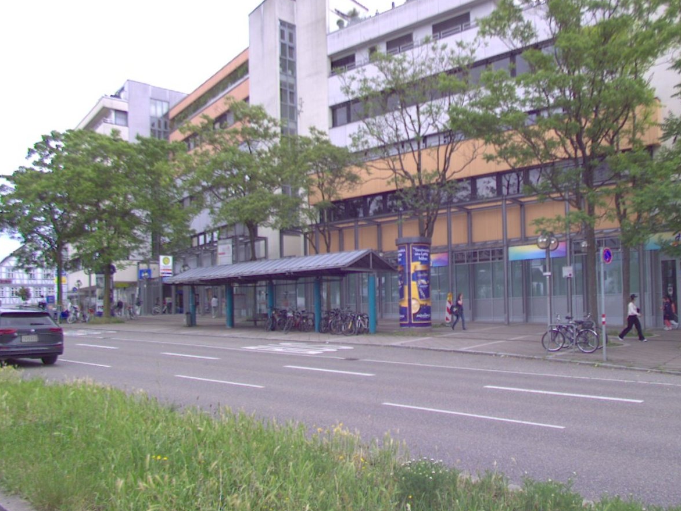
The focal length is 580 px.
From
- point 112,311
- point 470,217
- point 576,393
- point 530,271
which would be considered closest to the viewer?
point 576,393

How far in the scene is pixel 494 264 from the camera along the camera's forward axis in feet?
105

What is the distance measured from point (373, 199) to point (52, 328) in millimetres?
29753

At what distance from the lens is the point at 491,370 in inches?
566

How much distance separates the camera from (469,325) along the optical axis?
30.0 metres

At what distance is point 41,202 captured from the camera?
1761 inches

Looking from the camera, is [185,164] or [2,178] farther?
[2,178]

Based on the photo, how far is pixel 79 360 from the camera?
17629 mm

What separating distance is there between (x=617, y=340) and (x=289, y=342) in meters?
13.1

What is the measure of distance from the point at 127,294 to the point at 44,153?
88.0 feet

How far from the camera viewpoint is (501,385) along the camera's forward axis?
37.0ft

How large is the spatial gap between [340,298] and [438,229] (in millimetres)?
8649

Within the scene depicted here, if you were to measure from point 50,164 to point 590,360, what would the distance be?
135 feet

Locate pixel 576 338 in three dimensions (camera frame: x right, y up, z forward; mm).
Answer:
(6833, -2303, 16013)

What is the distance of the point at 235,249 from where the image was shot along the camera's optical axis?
43409 millimetres

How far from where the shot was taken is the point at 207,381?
40.0ft

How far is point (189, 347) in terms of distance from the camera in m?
23.1

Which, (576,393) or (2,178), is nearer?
(576,393)

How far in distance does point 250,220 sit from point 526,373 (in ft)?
66.7

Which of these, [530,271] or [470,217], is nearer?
[530,271]

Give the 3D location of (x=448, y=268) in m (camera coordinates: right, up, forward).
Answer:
(5.89, -0.67, 30.99)

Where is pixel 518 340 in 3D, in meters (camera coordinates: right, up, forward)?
(6.80, -3.14, 21.28)

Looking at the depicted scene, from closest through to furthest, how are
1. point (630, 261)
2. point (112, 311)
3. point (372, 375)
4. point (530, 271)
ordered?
point (372, 375)
point (630, 261)
point (530, 271)
point (112, 311)
